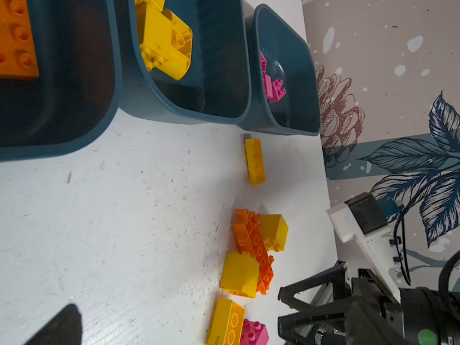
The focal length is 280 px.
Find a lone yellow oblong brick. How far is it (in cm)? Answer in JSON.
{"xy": [254, 161], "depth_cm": 42.0}
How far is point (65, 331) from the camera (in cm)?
8.3
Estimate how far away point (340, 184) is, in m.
0.785
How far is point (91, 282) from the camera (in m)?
0.215
